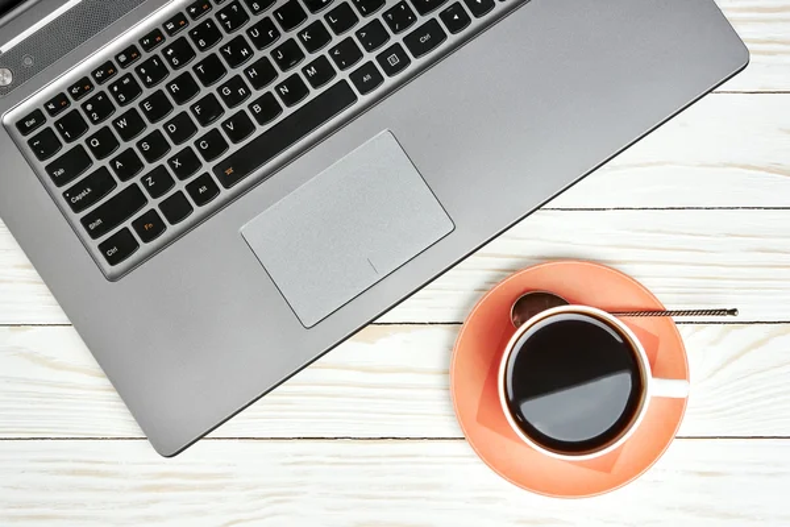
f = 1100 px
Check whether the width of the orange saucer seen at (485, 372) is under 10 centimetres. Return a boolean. false
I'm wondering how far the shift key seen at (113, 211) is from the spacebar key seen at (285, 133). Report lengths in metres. 0.108 metres
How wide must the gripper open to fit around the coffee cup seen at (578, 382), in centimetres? 9.1 centimetres
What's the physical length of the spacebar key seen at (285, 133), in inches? 3.6 inches
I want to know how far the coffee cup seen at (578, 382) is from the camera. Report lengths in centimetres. 64.3 centimetres
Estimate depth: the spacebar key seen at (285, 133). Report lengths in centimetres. 63.7 centimetres
